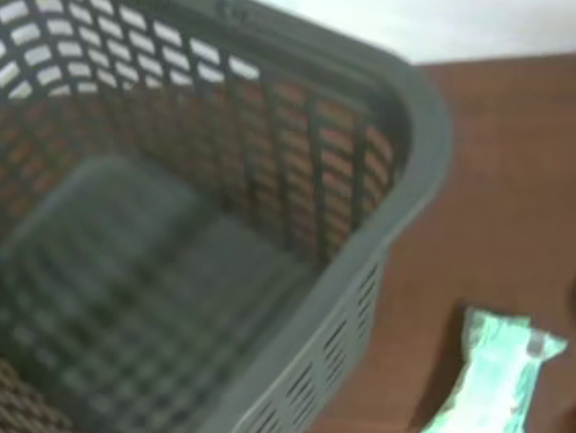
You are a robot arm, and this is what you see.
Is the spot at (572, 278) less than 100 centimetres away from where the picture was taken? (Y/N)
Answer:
Y
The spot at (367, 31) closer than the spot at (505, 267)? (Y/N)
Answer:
N
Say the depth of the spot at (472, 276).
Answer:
59.7 centimetres
